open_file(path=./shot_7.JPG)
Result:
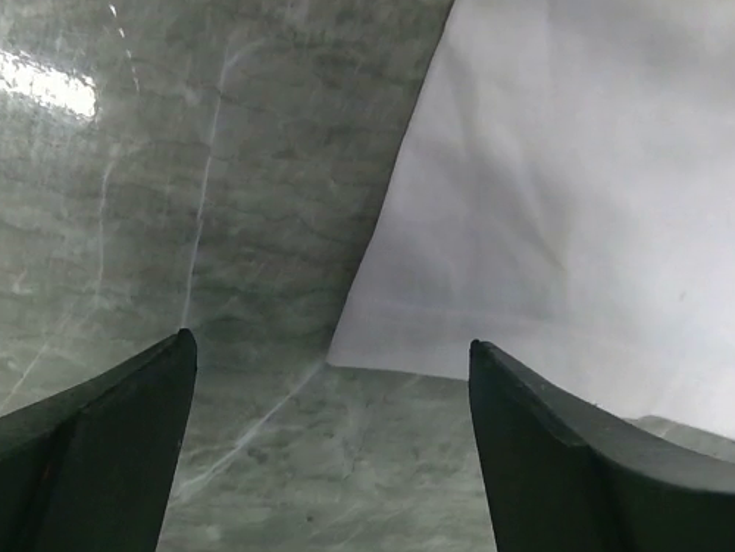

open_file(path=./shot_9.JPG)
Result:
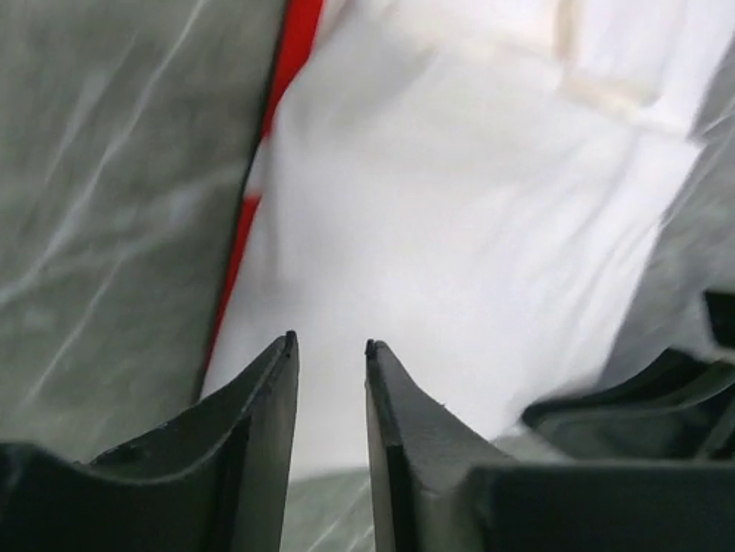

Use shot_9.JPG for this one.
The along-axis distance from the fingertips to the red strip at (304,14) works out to 0.099 meters.
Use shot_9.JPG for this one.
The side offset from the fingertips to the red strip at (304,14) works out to 0.011 meters to the left.
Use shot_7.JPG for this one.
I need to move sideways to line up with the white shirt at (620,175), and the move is 0.079 meters to the right.
